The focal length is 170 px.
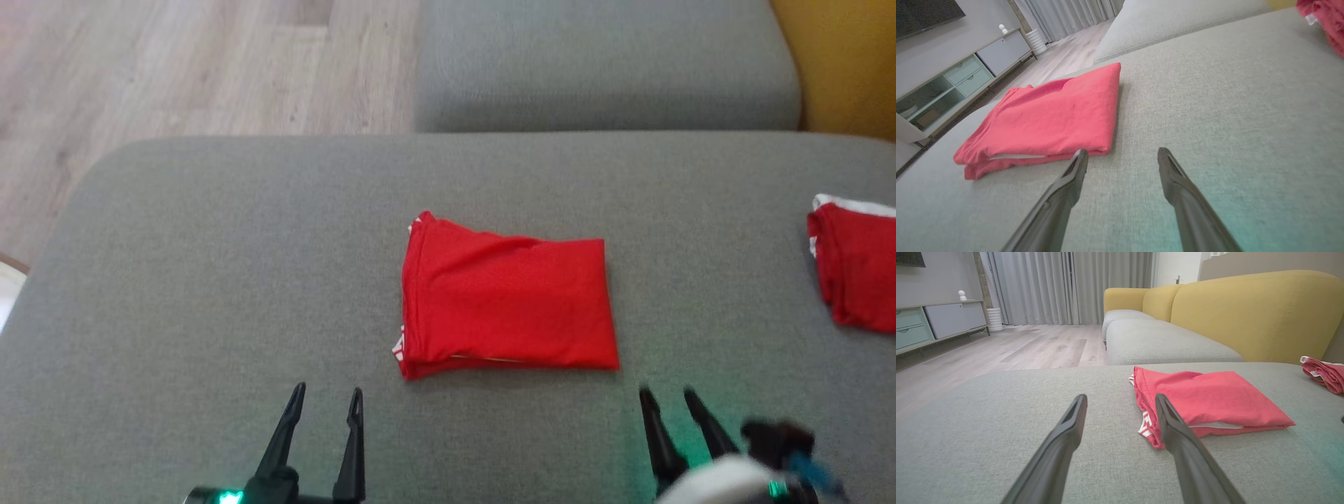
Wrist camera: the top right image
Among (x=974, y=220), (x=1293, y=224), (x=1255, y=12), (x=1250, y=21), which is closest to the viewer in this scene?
(x=1293, y=224)

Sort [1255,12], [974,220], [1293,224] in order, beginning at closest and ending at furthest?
[1293,224] → [974,220] → [1255,12]

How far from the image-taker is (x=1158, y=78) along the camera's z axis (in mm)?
229

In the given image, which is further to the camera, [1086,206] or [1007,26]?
[1007,26]

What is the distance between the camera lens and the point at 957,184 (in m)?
0.239

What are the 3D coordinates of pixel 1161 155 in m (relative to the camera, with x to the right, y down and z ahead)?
(0.024, 0.009, 0.099)

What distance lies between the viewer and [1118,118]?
0.199m

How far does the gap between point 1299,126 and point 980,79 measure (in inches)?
101.05

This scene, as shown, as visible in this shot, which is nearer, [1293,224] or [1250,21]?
[1293,224]

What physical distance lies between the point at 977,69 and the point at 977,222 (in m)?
2.407

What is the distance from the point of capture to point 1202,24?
1.488ft

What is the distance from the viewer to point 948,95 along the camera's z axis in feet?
5.469

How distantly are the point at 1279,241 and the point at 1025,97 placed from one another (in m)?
0.309

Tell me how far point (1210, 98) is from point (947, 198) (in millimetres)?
357

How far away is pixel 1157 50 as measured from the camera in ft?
1.006

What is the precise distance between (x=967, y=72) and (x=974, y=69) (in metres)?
0.094

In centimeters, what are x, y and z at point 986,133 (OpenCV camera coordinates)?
(-18.2, -0.8, 23.1)

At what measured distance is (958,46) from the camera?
197.6 centimetres

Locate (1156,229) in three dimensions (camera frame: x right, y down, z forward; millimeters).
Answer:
(25, 62, 117)

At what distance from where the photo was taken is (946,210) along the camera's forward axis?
0.213 m

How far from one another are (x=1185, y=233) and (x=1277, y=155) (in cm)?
10.4

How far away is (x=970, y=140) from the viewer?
0.744ft

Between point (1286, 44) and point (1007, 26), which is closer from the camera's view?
point (1286, 44)
